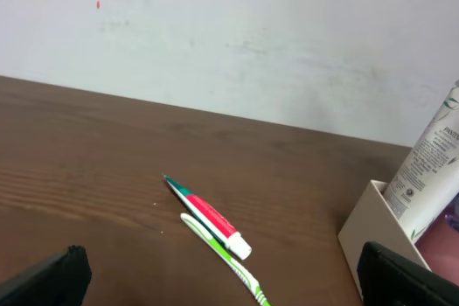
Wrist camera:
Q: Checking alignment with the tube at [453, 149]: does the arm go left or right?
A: right
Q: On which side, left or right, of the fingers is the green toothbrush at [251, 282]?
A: right
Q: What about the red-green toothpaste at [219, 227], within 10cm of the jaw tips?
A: No.
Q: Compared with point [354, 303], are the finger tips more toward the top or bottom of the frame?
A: Top.
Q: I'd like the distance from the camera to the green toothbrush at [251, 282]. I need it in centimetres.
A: 27.4
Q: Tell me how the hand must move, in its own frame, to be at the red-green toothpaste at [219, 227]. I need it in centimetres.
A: 0.3 right; 13.5 down; 17.7 forward
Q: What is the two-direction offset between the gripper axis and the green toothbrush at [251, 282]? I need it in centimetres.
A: 3.3 right; 15.7 down
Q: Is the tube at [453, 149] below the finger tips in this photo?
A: No.
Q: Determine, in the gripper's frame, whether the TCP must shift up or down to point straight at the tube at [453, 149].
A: down
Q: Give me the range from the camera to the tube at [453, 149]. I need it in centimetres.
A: 24.7
